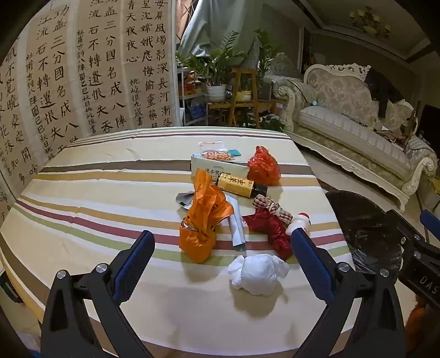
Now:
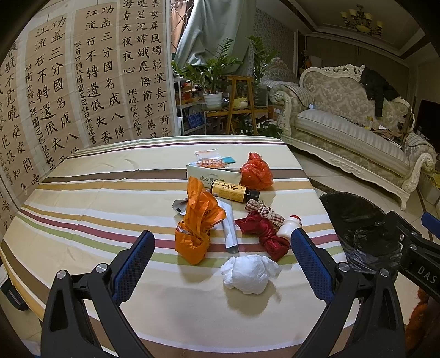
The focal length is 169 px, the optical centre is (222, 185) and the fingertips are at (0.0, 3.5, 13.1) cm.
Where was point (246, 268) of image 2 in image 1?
[256, 269]
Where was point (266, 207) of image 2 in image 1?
[274, 203]
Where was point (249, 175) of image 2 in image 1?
[257, 169]
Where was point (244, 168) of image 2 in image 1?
[251, 161]
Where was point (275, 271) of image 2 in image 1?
[284, 271]
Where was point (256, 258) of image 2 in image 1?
[267, 257]
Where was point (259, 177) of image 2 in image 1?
[267, 172]
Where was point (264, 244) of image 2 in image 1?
[273, 242]
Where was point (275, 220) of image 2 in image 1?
[283, 217]
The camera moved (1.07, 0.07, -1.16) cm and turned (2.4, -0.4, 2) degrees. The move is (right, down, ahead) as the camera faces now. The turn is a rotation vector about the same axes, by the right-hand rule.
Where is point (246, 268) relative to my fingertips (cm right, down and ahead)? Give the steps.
Same point in image 1: (256, 269)
Lens distortion: too large to triangulate
Estimated depth ≈ 13.3 cm
Right of the camera ≈ 2.1 cm
Down from the camera ≈ 7.2 cm
From the fingertips = (right, down, depth) - fingertips = (2.1, 7.2, 13.3) - (0.0, 3.5, 13.1) = (2.1, 3.7, 0.2) cm
Between the fingers? no
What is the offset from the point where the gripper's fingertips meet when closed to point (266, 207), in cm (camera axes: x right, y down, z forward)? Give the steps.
Same point in image 1: (274, 203)
Lens distortion: too large to triangulate
Estimated depth ≈ 21.2 cm
Right of the camera ≈ 5.7 cm
Down from the camera ≈ 2.8 cm
From the fingertips = (right, down, depth) - fingertips = (5.7, 2.8, 21.2) - (0.0, 3.5, 13.1) = (5.7, -0.7, 8.1) cm
Between the fingers? no
